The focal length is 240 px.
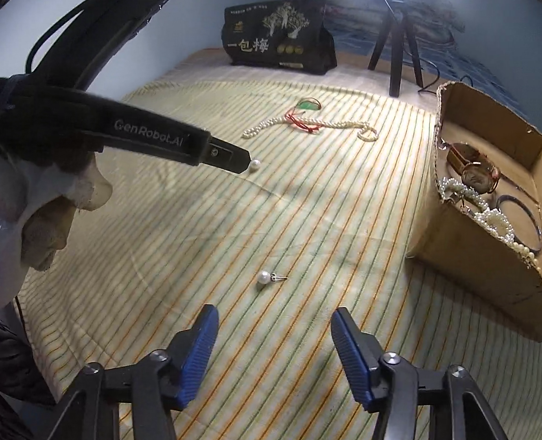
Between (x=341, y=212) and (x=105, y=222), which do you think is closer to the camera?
(x=341, y=212)

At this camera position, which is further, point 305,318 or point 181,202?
point 181,202

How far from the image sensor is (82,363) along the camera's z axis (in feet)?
0.394

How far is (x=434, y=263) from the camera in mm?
124

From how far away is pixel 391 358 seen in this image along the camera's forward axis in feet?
0.220

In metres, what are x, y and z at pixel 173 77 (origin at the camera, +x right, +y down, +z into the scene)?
(-0.230, -0.347, 0.471)

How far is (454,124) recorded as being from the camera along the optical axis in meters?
0.231

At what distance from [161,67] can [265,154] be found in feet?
1.716

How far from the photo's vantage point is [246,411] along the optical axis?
0.100 meters

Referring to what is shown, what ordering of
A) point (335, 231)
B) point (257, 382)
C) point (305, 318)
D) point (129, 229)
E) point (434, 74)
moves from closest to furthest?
point (257, 382), point (305, 318), point (335, 231), point (129, 229), point (434, 74)

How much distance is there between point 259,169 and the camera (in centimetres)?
21.1

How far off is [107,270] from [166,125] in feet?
0.495

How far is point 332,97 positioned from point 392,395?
324 millimetres

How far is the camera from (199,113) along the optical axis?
0.305 m

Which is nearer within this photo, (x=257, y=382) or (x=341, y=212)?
(x=257, y=382)

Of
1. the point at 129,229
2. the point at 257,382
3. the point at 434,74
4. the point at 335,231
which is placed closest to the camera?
the point at 257,382

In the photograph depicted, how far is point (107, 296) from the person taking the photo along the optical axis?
155 millimetres

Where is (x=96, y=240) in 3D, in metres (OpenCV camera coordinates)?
(-0.172, 0.016, 0.193)

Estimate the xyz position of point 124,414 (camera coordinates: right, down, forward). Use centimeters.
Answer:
(-9.7, 12.2, 9.6)

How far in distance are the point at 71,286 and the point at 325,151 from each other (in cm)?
27.3

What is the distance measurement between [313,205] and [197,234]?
9.0cm

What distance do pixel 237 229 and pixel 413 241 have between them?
12.1 centimetres

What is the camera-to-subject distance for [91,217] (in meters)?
0.216
